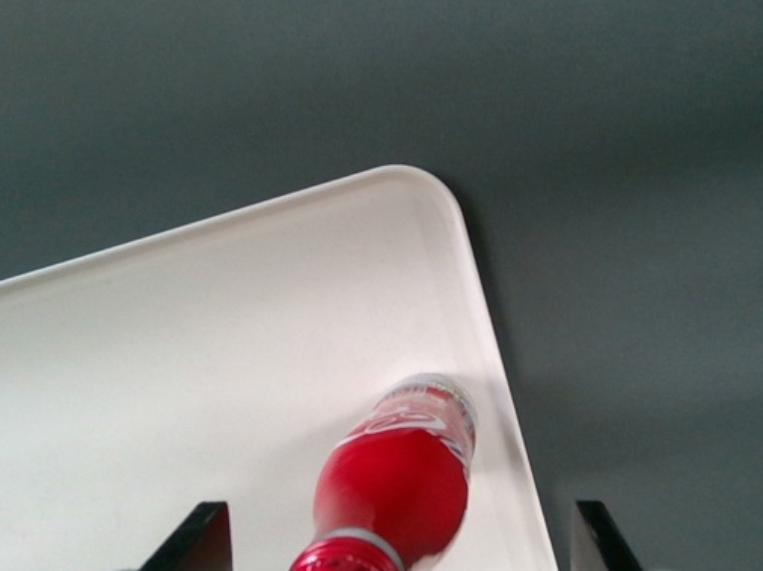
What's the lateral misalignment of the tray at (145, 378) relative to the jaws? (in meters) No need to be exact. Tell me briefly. Roughly 0.15 meters left for the tray.
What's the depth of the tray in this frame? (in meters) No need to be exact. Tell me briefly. Approximately 0.32 meters.
